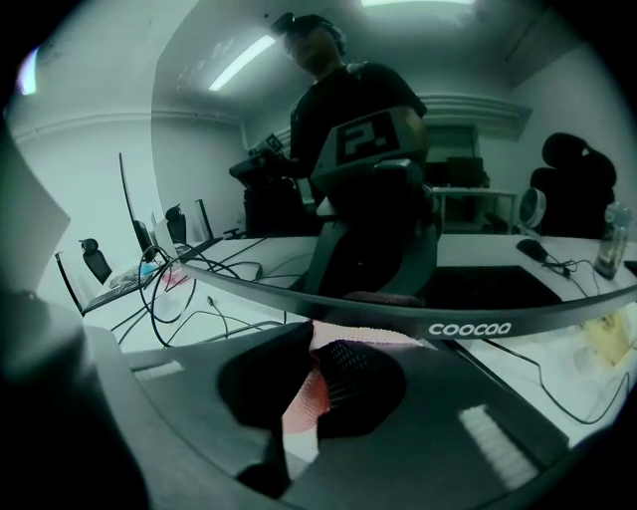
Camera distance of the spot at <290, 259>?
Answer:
42.2 centimeters
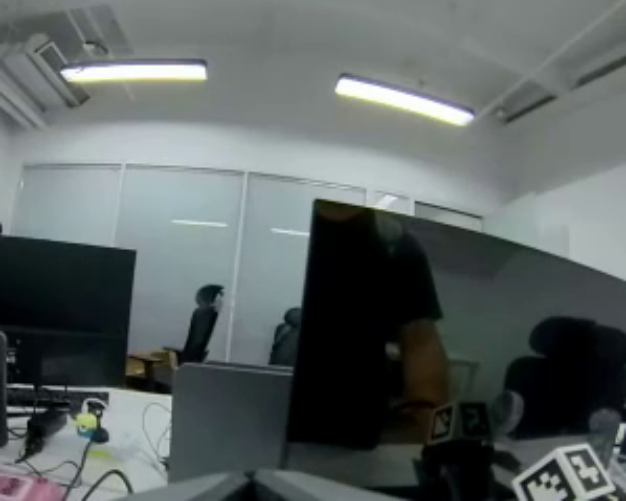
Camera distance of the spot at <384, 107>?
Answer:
340.4 centimeters
